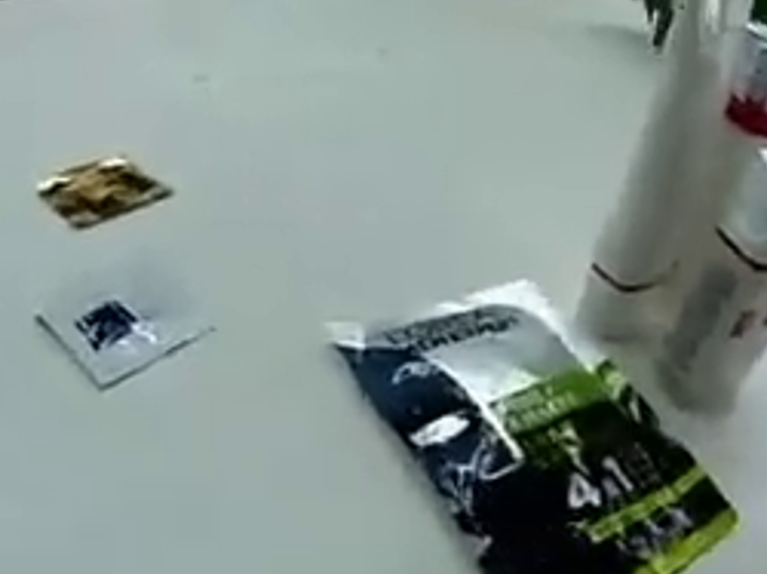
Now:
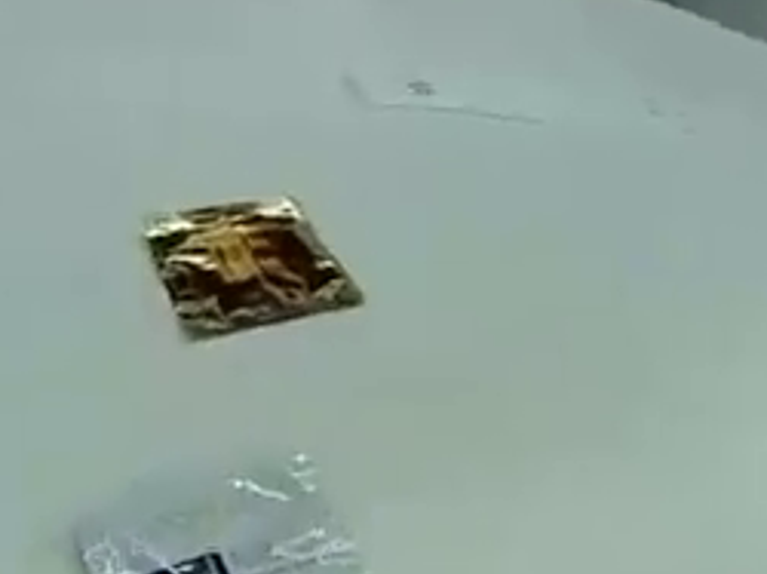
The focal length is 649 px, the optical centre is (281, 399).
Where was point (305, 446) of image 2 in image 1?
[156, 257]
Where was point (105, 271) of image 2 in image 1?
[20, 212]
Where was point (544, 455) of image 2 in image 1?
[298, 236]
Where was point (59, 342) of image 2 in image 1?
[4, 247]
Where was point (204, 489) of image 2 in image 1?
[105, 285]
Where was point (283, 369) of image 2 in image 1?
[137, 229]
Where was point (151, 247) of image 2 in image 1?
[44, 195]
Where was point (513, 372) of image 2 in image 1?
[274, 206]
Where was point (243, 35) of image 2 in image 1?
[70, 69]
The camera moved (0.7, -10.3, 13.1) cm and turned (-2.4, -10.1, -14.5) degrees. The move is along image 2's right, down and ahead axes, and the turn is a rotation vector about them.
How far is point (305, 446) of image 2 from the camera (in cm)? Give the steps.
In image 1: (156, 257)
Lens distortion: small
Without the rotation = (156, 257) rotated by (2.4, 10.1, 14.5) degrees = (313, 218)
Shift in y = 218 − 446 = -228 px
Pixels from centre = 218 − 399 = -181 px
Depth = (focal length × move down − pixels from centre × move ahead) ÷ shift = (649 × (-10.3) − (-181) × 13.1) ÷ (-228) = (-6684.7 − (-2371.1)) ÷ (-228) = -4313.6 ÷ (-228) = 18.9 cm
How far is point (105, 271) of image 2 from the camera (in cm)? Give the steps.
In image 1: (20, 212)
Lens distortion: too large to triangulate
Depth ≈ 22.4 cm
